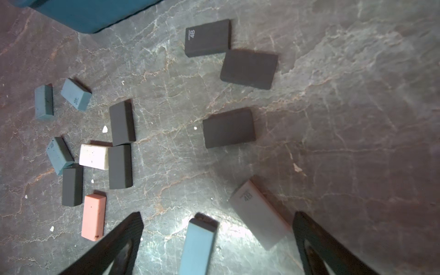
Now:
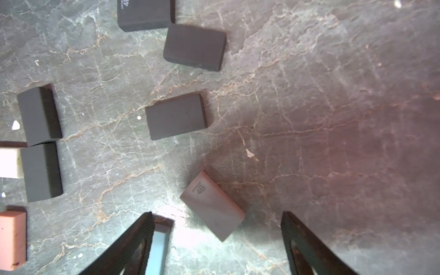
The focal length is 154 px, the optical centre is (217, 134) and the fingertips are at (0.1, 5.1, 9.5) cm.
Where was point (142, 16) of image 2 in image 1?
[204, 44]
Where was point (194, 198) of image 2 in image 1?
[241, 204]
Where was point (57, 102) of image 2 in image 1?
[134, 113]
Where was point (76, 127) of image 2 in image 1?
[146, 133]
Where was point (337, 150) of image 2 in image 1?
[401, 173]
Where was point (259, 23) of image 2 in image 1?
[311, 45]
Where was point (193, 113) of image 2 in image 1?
[244, 126]
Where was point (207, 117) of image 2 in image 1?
[256, 130]
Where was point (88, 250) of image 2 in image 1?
[147, 236]
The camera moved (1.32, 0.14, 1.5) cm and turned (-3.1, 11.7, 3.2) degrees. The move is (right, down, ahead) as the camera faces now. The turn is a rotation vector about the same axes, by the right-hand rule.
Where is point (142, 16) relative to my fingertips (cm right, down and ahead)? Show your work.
Match in image 1: (204, 44)
Lens distortion: small
Without the rotation = (204, 44) rotated by (3.1, -11.7, -3.2) degrees = (164, 30)
Shift in x = 164 − 142 = 22 px
Pixels from centre = 164 − 217 = -53 px
Depth = (focal length × move right − pixels from centre × move ahead) / shift = (154 × 1.32 − (-53) × 1.5) / 22 = (203.28 − (-79.5)) / 22 = 282.78 / 22 = 12.9 cm
Right of the camera ≈ -6.2 cm
Down from the camera ≈ -9.3 cm
Offset = (right, down, depth) − fingertips = (-6.2, -9.3, 12.9) − (0.1, 5.1, 9.5) = (-6.3, -14.4, 3.4) cm
Between the fingers? no
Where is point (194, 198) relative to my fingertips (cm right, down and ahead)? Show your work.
Match in image 1: (241, 204)
Lens distortion: small
Without the rotation = (241, 204) rotated by (3.1, -11.7, -3.2) degrees = (213, 193)
Shift in x = 213 − 194 = 19 px
Pixels from centre = 213 − 217 = -4 px
Depth = (focal length × move right − pixels from centre × move ahead) / shift = (154 × 1.32 − (-4) × 1.5) / 19 = (203.28 − (-6)) / 19 = 209.28 / 19 = 11.0 cm
Right of the camera ≈ -1.6 cm
Down from the camera ≈ 4.2 cm
Offset = (right, down, depth) − fingertips = (-1.6, 4.2, 11.0) − (0.1, 5.1, 9.5) = (-1.7, -0.9, 1.5) cm
Between the fingers? no
